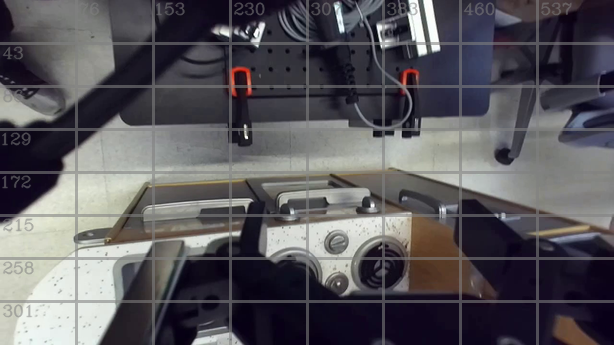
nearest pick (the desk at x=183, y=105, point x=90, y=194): desk at x=183, y=105
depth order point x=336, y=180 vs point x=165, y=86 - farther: point x=336, y=180
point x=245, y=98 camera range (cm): 48.8
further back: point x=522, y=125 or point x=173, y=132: point x=522, y=125
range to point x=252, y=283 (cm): 9.6
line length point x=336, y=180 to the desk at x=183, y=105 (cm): 70.8
